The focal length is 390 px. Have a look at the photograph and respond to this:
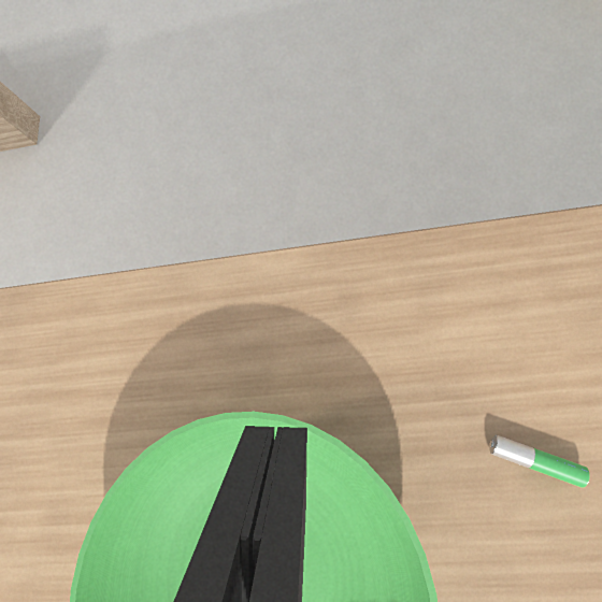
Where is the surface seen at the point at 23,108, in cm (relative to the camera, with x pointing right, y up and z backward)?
(-94.8, 65.9, -134.2)

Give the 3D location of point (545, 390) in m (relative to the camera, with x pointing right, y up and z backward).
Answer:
(0.134, -0.049, -0.215)

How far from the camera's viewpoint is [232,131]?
1.27 metres

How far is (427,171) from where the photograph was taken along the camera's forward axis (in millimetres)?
1121

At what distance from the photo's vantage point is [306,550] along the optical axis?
211 millimetres

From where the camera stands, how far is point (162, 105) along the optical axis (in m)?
1.34

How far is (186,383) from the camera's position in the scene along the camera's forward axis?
250mm

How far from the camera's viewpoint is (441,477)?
213mm

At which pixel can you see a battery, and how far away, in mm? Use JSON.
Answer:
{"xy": [540, 461], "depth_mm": 198}

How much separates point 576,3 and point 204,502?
164.5 centimetres

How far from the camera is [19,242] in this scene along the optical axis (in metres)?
1.29

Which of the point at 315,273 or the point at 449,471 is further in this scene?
the point at 315,273

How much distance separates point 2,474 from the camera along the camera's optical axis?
0.25 metres

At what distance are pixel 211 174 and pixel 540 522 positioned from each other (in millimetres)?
1225

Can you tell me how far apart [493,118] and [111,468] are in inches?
50.22

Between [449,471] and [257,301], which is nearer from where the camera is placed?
[449,471]

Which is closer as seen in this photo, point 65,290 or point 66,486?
point 66,486

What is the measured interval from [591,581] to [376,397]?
13.1 centimetres

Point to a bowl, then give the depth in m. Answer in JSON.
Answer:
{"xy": [183, 491], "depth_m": 0.220}
